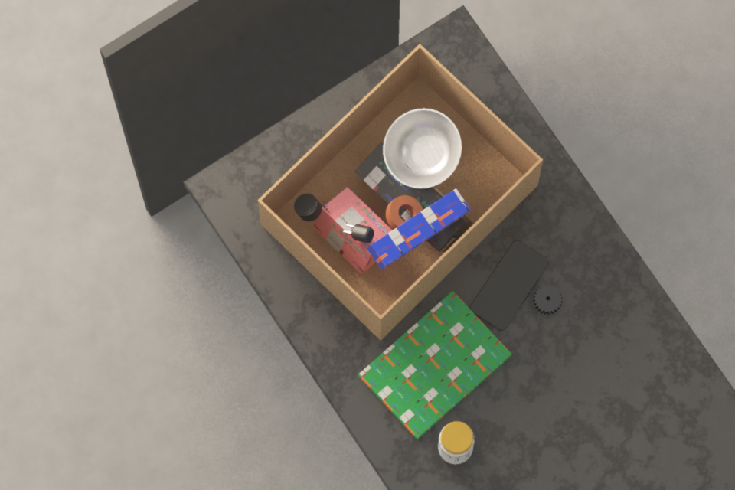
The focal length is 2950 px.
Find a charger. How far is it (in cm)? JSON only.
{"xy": [361, 233], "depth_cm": 513.2}
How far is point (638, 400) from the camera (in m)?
5.192
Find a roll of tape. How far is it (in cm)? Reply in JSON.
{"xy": [401, 203], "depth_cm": 516.7}
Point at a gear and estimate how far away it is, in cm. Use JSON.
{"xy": [550, 295], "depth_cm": 522.2}
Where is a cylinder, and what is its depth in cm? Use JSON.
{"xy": [308, 207], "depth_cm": 516.7}
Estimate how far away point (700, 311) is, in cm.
617.0
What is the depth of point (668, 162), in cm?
624.9
